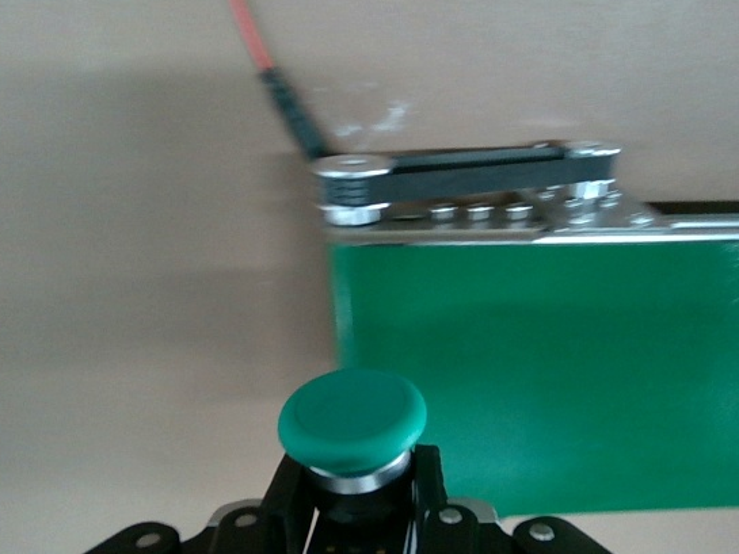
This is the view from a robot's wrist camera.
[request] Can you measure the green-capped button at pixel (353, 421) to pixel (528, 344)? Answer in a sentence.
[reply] A straight line from the green-capped button at pixel (353, 421) to pixel (528, 344) would be 11.0 centimeters long.
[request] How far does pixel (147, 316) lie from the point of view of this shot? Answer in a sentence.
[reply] The camera is separated from pixel (147, 316) by 29.0 centimeters.
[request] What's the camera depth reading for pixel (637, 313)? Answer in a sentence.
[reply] Pixel (637, 313) has a depth from the camera of 20.9 centimeters.
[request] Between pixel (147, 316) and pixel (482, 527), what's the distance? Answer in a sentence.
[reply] The direct distance between pixel (147, 316) and pixel (482, 527) works out to 22.9 centimeters.
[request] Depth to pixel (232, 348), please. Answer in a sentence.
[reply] Looking through the camera, pixel (232, 348) is about 29.9 centimeters away.
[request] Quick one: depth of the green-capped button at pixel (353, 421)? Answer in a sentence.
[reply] The camera is separated from the green-capped button at pixel (353, 421) by 13.1 centimeters.
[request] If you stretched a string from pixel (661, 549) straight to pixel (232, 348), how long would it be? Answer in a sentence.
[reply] distance from pixel (661, 549) to pixel (232, 348) is roughly 34.9 centimeters
